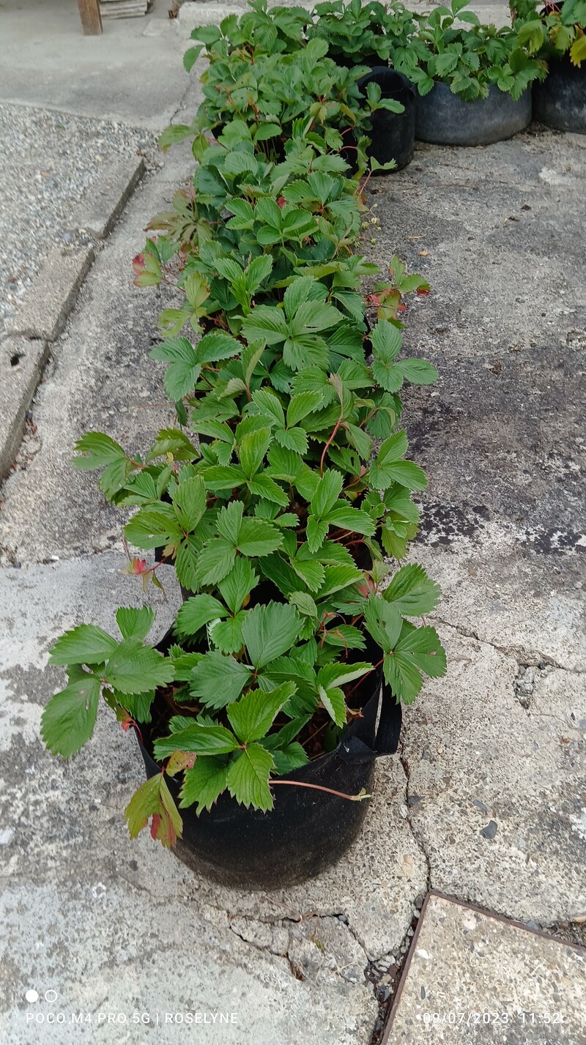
Does the red plant stem at (324,789) lie farther from the camera than the point at (524,628)? Answer in JSON.
Answer: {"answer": false}
does the camera sit more than 2 feet from the black plastic pot at (294,809)
Answer in JSON.
Answer: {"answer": true}
From the camera's viewpoint, is the point at (119,657) closer in than the point at (17,729)? Answer in JSON.
Answer: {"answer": true}
How far does the camera sit from the point at (81,778)? Report lengths in feet. No need to be exact. Answer in JSON.
Answer: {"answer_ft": 5}
The point at (119,657) to the point at (524,628), how far? Report lengths in feet. No need to be exact. Answer in JSON.
Answer: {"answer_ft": 2}
